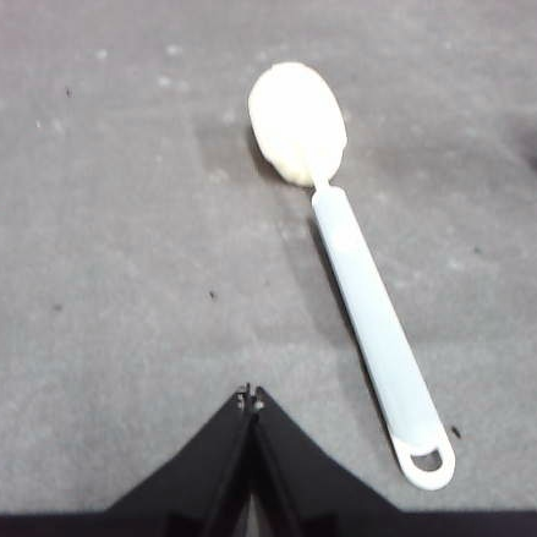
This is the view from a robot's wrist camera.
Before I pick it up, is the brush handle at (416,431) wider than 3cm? nope
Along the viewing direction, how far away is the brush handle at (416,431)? 0.21m
